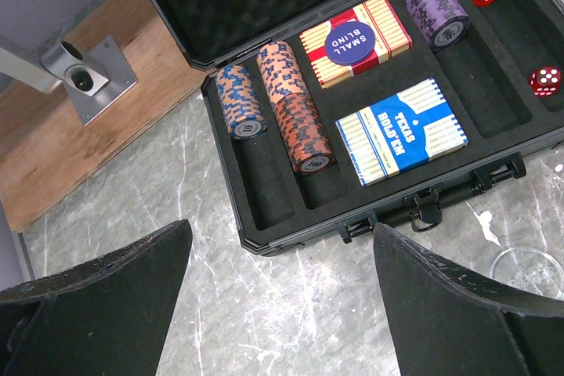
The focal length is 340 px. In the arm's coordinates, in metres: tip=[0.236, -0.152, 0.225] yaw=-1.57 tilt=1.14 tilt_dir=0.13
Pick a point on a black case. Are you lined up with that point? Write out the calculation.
Black case: at (526, 35)
Where the gripper would land if lowered straight down: (341, 254)
Gap right in the picture ≈ 0.178 m
Gap up in the picture ≈ 0.192 m
Picture right, in the arm's axes = (cos(yaw), sin(yaw)) = (cos(-1.57), sin(-1.57)) = (0.001, -1.000)
Picture up, in the arm's axes = (-sin(yaw), cos(yaw)) = (1.000, 0.001)
Move = gap right × picture right + gap up × picture up = 0.178 × (0.001, -1.000) + 0.192 × (1.000, 0.001) = (0.192, -0.178) m
Target = tip + move = (0.236, -0.152) + (0.192, -0.178) = (0.428, -0.330) m
Distance to move = √(0.192² + (-0.178)²) = 0.262 m
Lined up (within 0.02 m)? 0.262 ≥ 0.02, so no
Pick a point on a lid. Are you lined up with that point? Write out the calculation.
Lid: at (220, 29)
Where the gripper would land if lowered straight down: (341, 254)
Gap right in the picture ≈ -0.120 m
Gap up in the picture ≈ 0.240 m
Picture right, in the arm's axes = (cos(yaw), sin(yaw)) = (cos(-1.57), sin(-1.57)) = (0.001, -1.000)
Picture up, in the arm's axes = (-sin(yaw), cos(yaw)) = (1.000, 0.001)
Move = gap right × picture right + gap up × picture up = -0.120 × (0.001, -1.000) + 0.240 × (1.000, 0.001) = (0.240, 0.120) m
Target = tip + move = (0.236, -0.152) + (0.240, 0.120) = (0.476, -0.032) m
Distance to move = √(0.240² + 0.120²) = 0.268 m
Lined up (within 0.02 m)? 0.268 ≥ 0.02, so no
